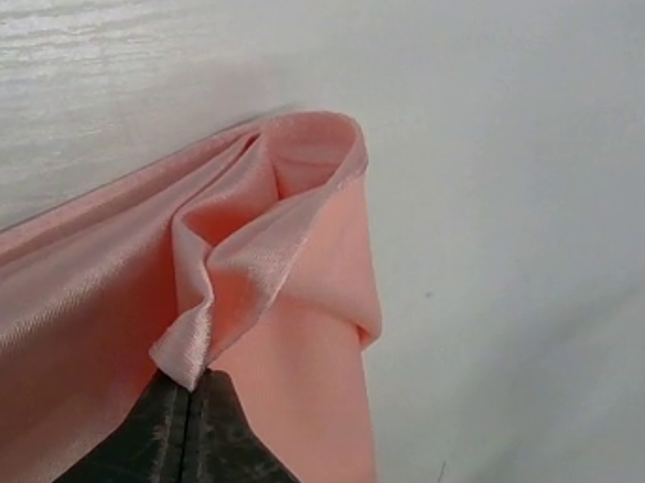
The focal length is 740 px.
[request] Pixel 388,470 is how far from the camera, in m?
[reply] Around 0.249 m
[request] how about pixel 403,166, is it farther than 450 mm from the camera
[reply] No
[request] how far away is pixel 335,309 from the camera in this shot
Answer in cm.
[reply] Around 19.9 cm
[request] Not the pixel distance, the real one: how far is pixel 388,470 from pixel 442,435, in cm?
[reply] Around 3.1 cm
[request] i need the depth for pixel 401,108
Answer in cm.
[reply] Around 21.5 cm
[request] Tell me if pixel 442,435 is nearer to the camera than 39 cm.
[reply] Yes
